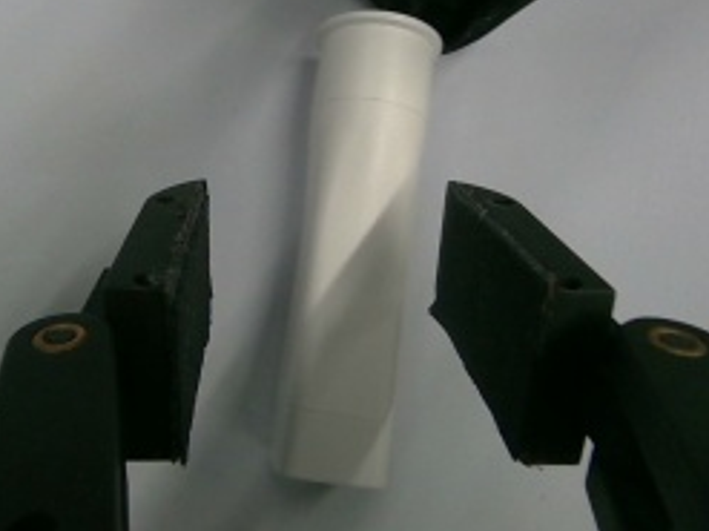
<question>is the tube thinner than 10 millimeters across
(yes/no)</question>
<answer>no</answer>
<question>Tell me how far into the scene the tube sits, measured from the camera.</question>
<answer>119 millimeters</answer>
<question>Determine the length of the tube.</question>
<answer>92 millimeters</answer>
